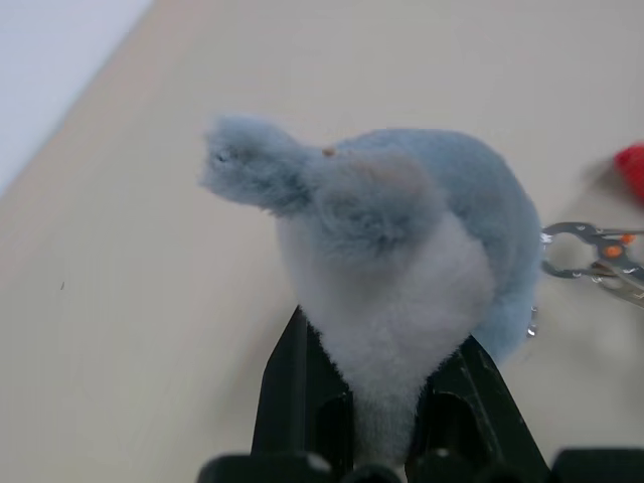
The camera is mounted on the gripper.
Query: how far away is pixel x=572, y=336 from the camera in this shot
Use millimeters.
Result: 110 millimeters
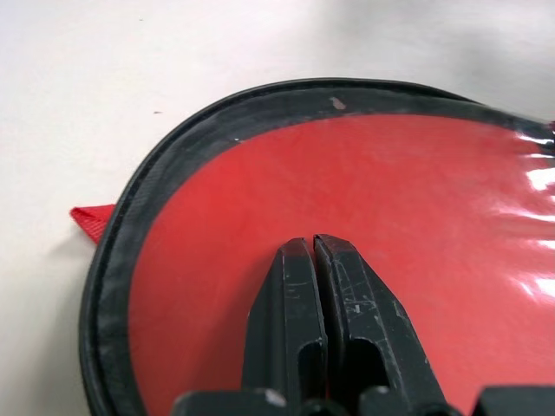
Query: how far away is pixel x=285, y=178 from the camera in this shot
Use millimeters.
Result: 122 millimeters
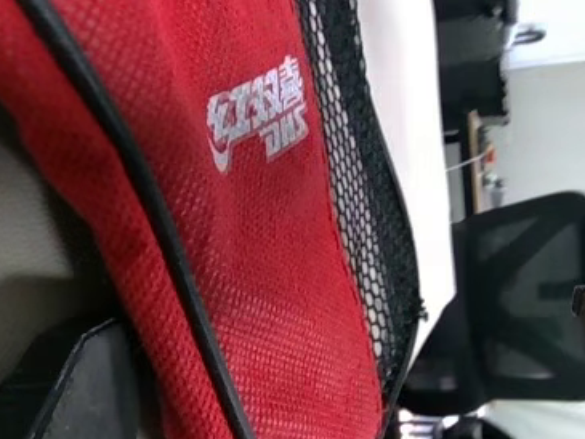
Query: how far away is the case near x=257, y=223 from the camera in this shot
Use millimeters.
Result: 116 millimeters
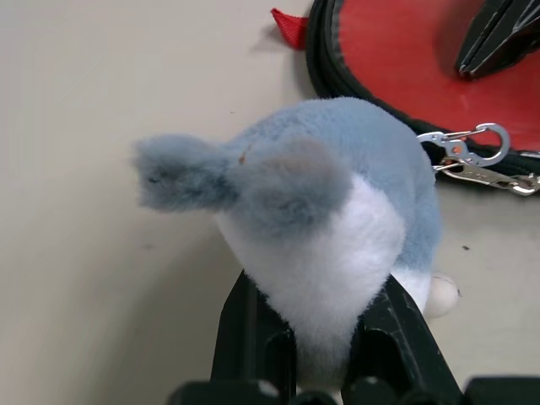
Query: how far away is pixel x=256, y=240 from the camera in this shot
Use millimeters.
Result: 59 millimeters
